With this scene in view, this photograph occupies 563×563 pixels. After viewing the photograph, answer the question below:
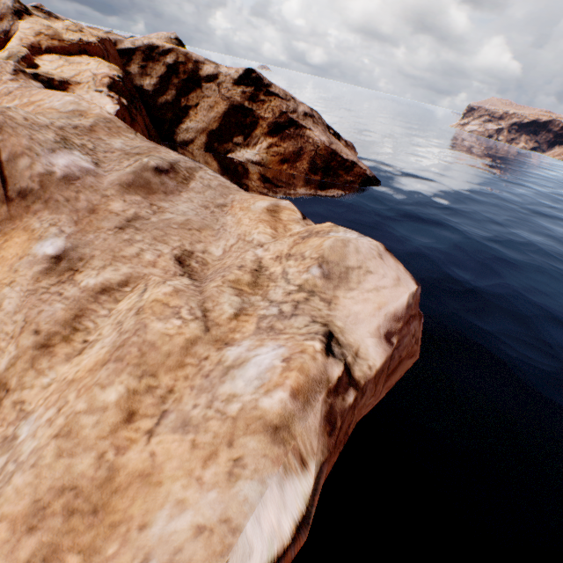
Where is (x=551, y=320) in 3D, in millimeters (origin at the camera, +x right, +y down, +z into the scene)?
(20234, 2938, 21125)

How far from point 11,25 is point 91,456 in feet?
172

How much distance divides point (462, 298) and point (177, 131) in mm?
37263

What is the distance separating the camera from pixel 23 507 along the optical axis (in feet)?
12.6

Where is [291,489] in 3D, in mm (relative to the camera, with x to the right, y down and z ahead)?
(127, 2611, 3533)

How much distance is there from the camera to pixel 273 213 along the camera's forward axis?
9.73 metres

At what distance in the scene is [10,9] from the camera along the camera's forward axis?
3312 centimetres

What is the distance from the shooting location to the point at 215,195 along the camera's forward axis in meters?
10.2

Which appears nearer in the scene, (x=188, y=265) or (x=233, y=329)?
(x=233, y=329)

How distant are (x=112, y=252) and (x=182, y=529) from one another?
21.9 ft

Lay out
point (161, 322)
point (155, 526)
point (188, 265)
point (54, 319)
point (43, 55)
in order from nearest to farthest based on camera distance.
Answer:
point (155, 526)
point (161, 322)
point (54, 319)
point (188, 265)
point (43, 55)

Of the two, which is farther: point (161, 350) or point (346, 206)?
point (346, 206)

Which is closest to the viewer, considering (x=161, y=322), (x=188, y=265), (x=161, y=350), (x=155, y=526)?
(x=155, y=526)

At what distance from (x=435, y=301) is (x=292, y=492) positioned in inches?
784

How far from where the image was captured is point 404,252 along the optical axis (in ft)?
82.6

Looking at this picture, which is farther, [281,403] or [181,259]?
[181,259]

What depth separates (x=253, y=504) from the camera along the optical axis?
3436mm

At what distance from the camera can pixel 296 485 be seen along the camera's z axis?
3.56 metres

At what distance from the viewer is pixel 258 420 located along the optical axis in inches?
159

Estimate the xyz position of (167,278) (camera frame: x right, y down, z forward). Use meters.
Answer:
(-2.87, -0.08, 7.08)

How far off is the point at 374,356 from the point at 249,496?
335cm

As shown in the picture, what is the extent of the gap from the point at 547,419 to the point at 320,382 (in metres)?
16.7

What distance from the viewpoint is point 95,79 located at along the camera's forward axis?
24047 mm
